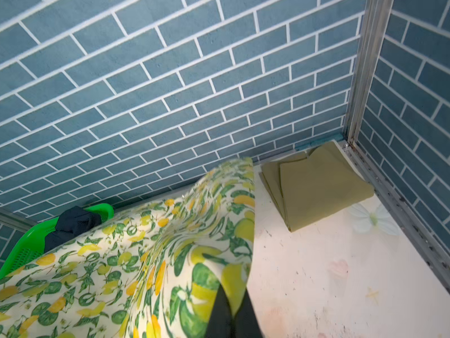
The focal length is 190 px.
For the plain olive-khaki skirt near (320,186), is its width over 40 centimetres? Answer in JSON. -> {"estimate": false}
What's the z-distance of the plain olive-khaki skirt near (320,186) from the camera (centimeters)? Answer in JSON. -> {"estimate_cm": 51.1}
